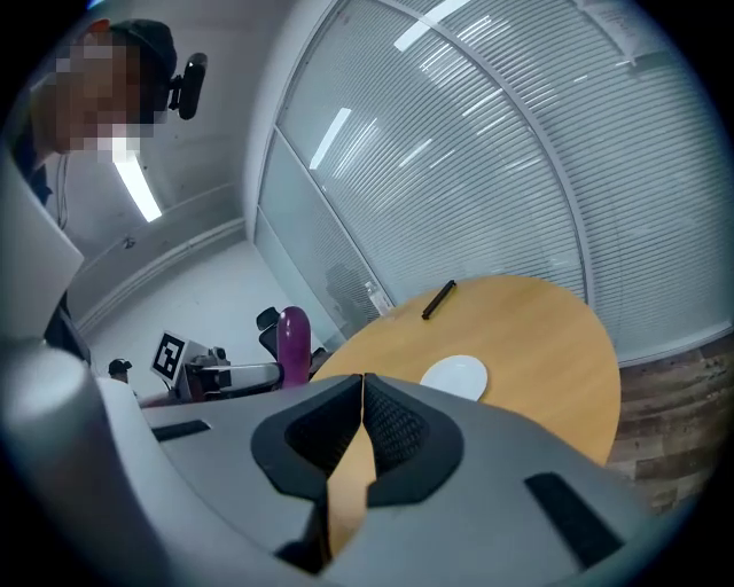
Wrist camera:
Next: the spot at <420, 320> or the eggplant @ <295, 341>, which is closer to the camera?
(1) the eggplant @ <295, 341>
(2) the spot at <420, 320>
1

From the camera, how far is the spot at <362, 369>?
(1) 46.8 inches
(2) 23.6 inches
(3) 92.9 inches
2

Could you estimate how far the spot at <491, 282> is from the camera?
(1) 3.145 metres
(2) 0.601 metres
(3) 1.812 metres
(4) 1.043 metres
2

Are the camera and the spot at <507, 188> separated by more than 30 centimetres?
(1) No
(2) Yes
2

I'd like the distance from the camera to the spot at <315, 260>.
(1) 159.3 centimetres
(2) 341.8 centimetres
1

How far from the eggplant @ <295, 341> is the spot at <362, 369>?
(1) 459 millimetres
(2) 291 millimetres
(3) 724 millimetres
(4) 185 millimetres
1

